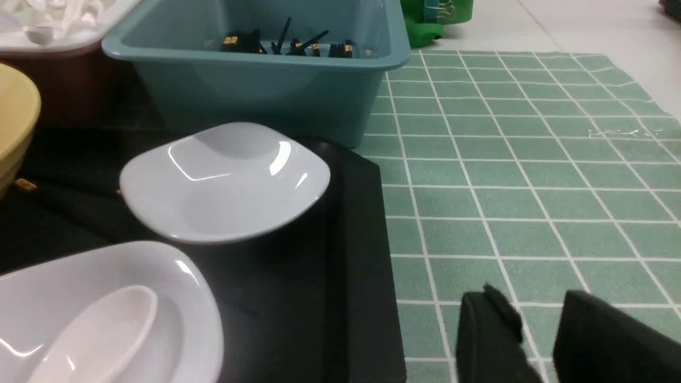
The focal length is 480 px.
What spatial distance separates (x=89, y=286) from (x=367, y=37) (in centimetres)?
40.7

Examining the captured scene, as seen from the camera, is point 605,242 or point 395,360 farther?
point 605,242

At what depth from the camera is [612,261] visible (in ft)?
1.019

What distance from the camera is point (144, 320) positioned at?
0.788 ft

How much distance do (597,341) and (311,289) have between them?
0.203m

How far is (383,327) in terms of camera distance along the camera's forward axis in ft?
0.744

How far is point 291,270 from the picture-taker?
294 millimetres

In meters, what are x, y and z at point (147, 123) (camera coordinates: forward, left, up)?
(0.421, 0.176, 0.067)

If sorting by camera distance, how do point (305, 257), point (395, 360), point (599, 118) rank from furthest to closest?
point (599, 118), point (305, 257), point (395, 360)

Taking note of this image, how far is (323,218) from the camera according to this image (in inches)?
13.11

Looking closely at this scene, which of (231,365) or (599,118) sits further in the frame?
(599,118)

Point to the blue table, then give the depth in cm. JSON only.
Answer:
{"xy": [532, 159], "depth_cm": 40.4}

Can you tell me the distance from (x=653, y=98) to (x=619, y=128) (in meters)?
0.096

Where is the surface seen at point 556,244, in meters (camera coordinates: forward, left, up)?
(0.322, -0.137, -0.029)

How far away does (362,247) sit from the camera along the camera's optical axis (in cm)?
27.1

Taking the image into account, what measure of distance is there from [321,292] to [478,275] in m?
0.097

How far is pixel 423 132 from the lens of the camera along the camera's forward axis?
17.21 inches

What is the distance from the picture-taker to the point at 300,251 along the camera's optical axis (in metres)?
0.308
